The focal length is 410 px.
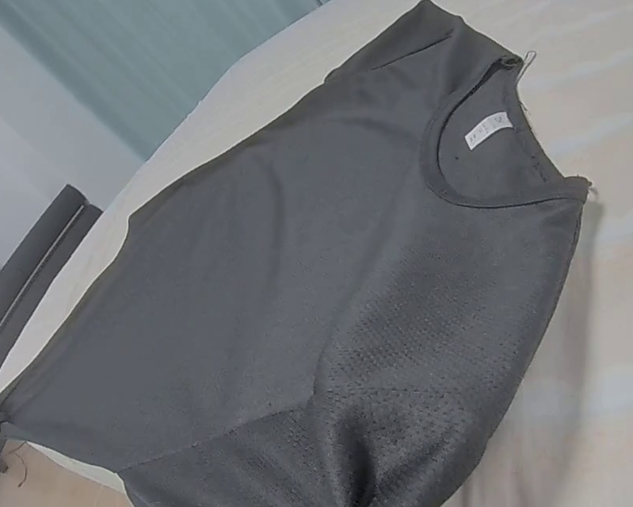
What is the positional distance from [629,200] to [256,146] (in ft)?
1.289

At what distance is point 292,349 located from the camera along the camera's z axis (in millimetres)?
209

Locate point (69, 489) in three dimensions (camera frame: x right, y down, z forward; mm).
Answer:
(-885, 787, 1166)

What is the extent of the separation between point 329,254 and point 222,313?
0.088 m

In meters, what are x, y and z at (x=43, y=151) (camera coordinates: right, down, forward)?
(-1.605, -0.634, 2.185)

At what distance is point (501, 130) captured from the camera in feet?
0.752

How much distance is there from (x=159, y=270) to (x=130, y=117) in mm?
2393

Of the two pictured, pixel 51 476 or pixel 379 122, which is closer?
pixel 379 122

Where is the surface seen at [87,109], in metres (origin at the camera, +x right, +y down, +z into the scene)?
(-1.435, -0.929, 2.389)

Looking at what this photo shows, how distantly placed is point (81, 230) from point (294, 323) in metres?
2.450

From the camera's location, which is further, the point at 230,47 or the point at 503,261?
the point at 230,47

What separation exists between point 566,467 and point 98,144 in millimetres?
2848

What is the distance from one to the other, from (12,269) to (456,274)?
2.454m

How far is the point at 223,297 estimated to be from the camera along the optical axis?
0.956 feet

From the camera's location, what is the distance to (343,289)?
8.48 inches

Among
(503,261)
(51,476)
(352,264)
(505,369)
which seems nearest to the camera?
(505,369)

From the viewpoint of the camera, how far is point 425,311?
0.155 m

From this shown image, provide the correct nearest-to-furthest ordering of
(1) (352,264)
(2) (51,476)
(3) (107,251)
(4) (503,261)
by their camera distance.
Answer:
(4) (503,261) < (1) (352,264) < (3) (107,251) < (2) (51,476)

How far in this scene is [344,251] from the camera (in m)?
0.240

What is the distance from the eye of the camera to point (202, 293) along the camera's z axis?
31.9 cm

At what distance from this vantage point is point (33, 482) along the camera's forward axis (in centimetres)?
137.0

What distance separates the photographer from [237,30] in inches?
71.36

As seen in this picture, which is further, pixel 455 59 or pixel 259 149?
pixel 259 149
